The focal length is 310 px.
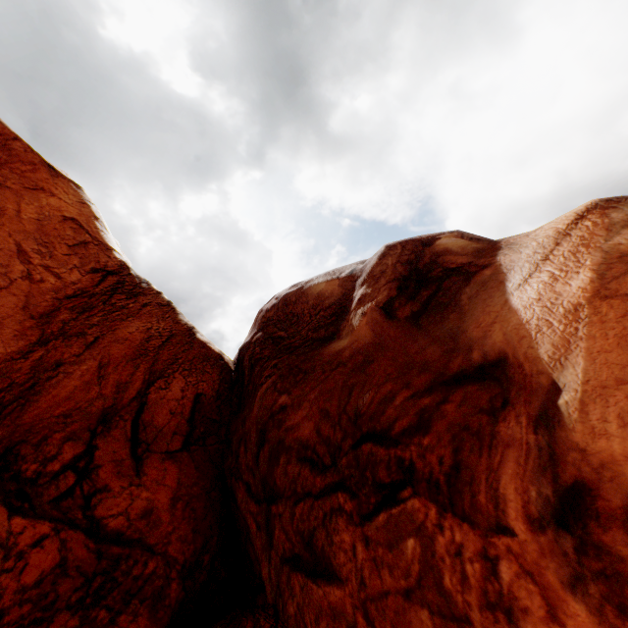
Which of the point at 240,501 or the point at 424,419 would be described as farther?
the point at 240,501

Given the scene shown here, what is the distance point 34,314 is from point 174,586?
325 inches

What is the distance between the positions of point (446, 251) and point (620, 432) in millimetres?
5602

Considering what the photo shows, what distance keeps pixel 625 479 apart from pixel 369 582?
12.7 ft

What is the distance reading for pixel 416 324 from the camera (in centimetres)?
727

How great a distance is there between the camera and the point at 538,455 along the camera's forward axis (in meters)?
3.95

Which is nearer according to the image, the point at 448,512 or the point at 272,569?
the point at 448,512

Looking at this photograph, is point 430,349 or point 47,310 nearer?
point 430,349

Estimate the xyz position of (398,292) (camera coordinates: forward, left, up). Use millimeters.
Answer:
(8070, -2182, 542)

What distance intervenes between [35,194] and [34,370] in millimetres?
5909

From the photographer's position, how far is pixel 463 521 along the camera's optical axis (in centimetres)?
423

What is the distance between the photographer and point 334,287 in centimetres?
1138

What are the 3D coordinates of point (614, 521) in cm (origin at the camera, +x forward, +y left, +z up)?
(315, -302, -208)

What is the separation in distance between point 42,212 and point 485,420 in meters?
13.5

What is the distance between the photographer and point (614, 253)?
164 inches

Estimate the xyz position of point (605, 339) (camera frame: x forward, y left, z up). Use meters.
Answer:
(3.71, -3.45, -0.30)

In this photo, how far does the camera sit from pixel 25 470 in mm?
6891

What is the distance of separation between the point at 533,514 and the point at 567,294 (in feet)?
9.45

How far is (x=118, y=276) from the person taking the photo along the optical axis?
11.1m

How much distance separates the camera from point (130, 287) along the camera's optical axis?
11.4 meters

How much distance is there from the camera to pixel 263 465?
8344 mm

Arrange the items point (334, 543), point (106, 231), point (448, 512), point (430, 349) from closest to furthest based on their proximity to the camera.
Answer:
point (448, 512)
point (334, 543)
point (430, 349)
point (106, 231)

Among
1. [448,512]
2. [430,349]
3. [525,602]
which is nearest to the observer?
[525,602]
